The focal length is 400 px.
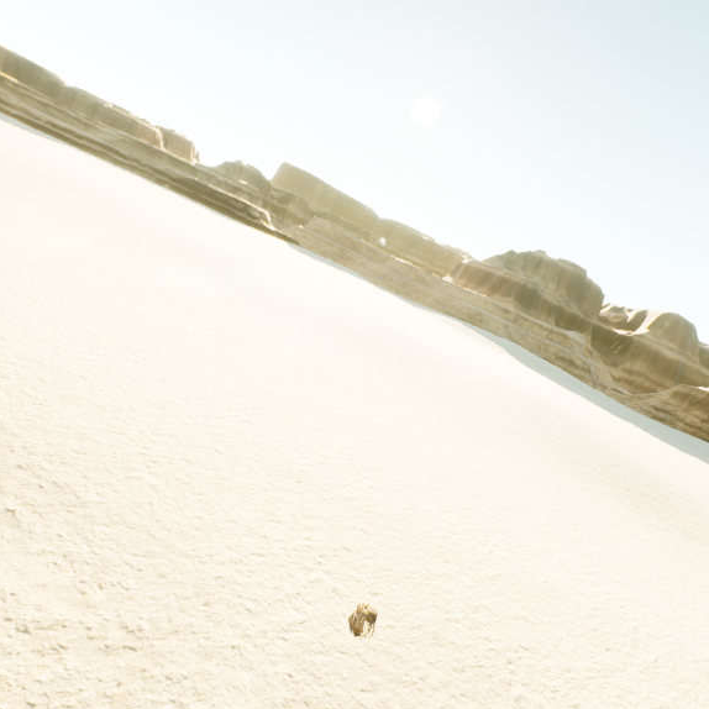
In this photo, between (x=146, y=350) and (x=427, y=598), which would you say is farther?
(x=146, y=350)

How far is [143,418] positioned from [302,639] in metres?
5.77

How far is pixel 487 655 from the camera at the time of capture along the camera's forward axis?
6662mm

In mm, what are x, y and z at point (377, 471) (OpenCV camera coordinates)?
(646, 3308, 11066)

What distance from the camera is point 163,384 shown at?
10.5m

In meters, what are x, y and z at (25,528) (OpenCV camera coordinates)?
(-4.53, 2.39, 5.36)

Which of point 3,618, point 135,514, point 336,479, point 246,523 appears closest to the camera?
point 3,618

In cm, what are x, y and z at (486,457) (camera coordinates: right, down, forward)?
(535, 422, 1598)

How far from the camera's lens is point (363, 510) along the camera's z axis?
9.05m

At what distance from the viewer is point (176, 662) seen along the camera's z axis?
461cm

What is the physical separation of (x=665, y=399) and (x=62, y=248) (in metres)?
90.2

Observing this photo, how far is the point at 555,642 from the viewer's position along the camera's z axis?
7648 millimetres

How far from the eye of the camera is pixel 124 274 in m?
18.2

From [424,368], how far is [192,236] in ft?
90.1

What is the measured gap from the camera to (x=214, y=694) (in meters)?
4.46

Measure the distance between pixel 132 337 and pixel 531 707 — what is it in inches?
516

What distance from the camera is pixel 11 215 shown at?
63.5ft

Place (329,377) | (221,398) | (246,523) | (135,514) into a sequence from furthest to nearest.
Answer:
(329,377)
(221,398)
(246,523)
(135,514)

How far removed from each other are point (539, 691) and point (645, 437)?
1939 inches

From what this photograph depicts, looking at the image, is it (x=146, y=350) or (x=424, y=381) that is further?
(x=424, y=381)

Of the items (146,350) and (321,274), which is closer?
(146,350)

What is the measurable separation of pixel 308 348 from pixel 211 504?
12.9 metres

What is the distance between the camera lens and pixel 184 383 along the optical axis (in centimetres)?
1107
